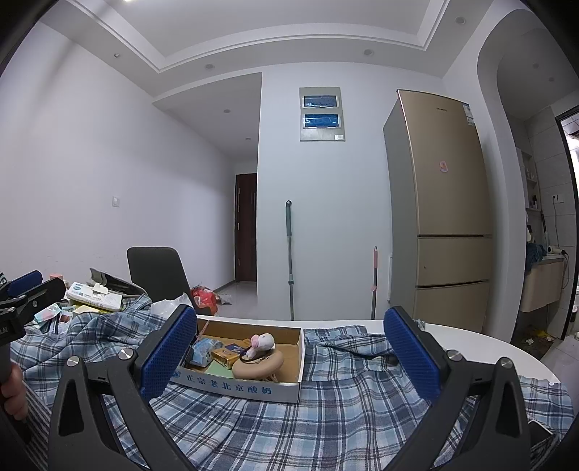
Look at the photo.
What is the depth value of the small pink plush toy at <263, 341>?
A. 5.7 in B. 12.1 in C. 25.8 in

B.

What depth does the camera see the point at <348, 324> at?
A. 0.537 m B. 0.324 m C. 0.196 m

A.

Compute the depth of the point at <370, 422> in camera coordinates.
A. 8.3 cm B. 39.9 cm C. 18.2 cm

C.

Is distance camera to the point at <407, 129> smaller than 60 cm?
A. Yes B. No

B.

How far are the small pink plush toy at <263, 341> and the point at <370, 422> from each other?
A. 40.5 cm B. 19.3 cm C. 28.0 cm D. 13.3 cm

B.

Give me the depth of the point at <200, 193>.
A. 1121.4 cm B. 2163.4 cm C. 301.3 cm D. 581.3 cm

C.

